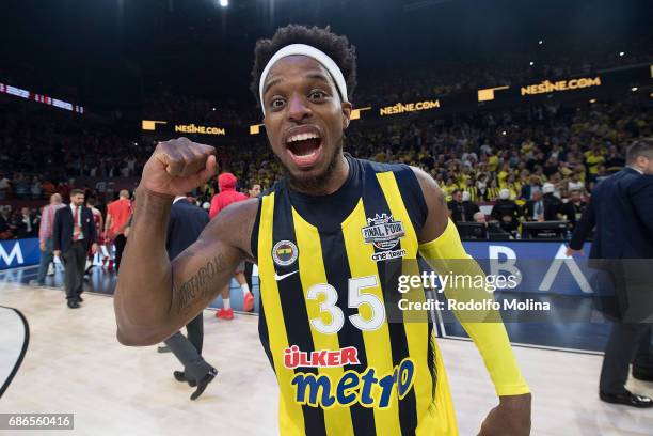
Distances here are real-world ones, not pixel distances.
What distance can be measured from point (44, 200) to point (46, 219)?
9420mm

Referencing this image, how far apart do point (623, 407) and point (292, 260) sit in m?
3.20

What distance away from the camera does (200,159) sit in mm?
935

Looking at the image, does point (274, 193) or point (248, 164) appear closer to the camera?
point (274, 193)

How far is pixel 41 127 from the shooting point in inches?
760

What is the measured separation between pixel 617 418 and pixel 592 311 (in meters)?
2.44

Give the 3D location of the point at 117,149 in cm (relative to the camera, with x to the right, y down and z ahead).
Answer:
(-1187, -391, 2162)

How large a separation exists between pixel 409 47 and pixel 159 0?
40.9 feet

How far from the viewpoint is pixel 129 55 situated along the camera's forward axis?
20.0 m

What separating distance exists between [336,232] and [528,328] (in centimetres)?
448

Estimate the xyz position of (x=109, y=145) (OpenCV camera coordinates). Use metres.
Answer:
(-12.30, -4.08, 21.53)

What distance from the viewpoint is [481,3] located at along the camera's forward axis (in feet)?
56.7

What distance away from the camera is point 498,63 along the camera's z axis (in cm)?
1861

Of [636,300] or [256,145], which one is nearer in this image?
[636,300]

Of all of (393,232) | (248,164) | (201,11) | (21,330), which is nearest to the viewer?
(393,232)

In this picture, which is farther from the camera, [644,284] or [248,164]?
[248,164]

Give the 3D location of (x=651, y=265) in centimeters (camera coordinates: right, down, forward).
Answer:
(255, 37, 298)

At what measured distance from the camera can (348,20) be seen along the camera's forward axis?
735 inches

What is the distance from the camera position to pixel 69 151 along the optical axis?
19.6 m

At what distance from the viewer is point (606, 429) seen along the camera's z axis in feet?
8.71

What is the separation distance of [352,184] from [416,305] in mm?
451

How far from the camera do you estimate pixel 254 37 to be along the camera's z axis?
1983cm

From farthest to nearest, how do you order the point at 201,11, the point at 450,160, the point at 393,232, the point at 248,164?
the point at 248,164
the point at 201,11
the point at 450,160
the point at 393,232
